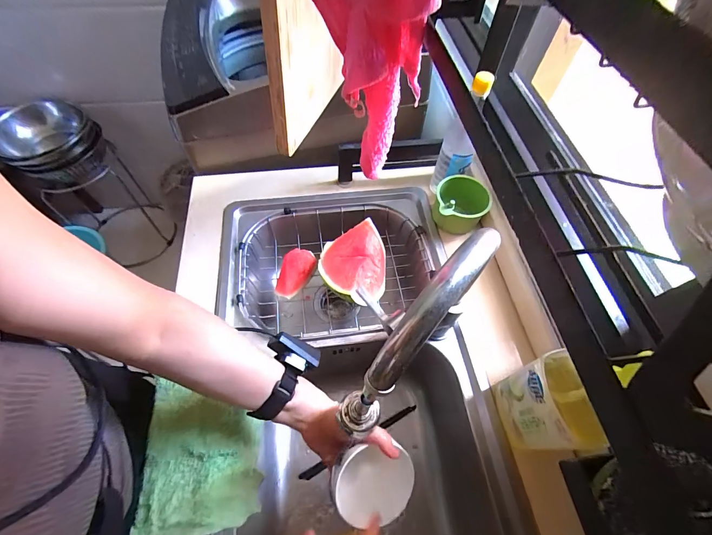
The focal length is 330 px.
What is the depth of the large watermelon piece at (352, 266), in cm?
60.0
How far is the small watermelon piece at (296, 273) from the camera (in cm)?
62.6
